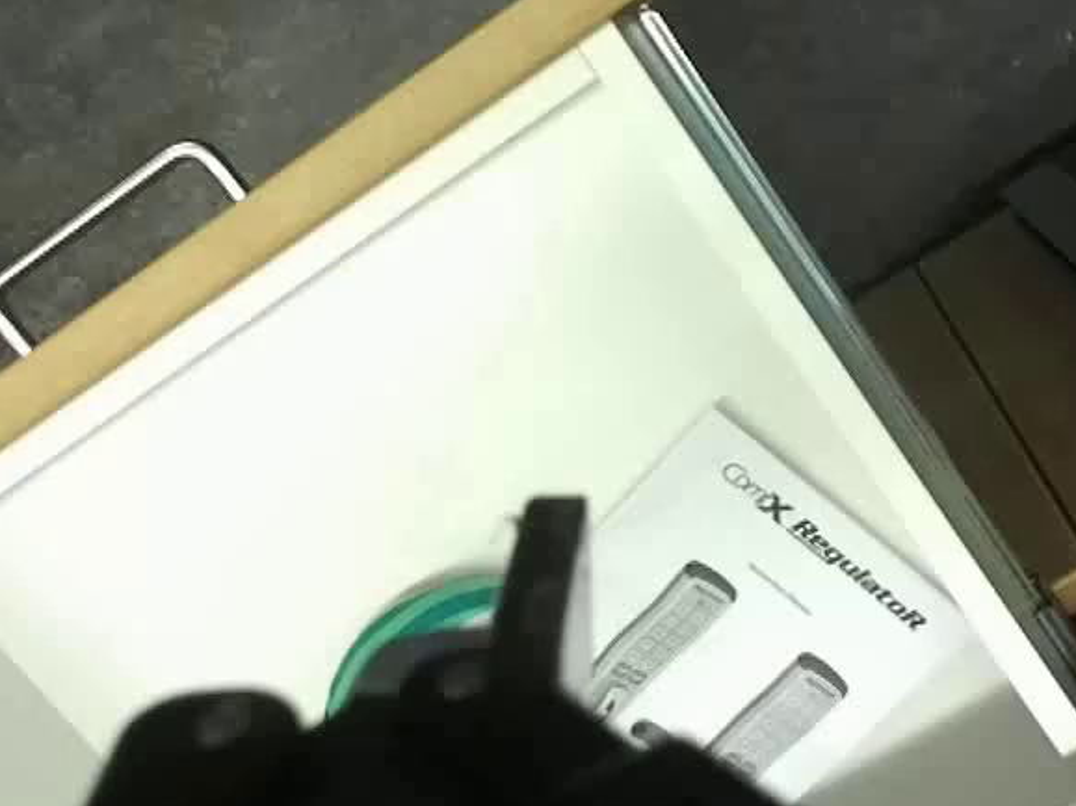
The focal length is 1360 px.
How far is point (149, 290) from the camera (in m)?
0.413
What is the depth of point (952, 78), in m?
1.249
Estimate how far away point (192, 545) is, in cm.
57.4
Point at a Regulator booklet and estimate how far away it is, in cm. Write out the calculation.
Location: (777, 628)
Edges: (606, 520), (869, 733)
Span in pixels = √((869 − 606)² + (733 − 520)²) = 338 px
True span ≈ 14.8 cm
Depth = focal length × true span / span in pixels = 1360 × 14.8 / 338 = 59.6 cm
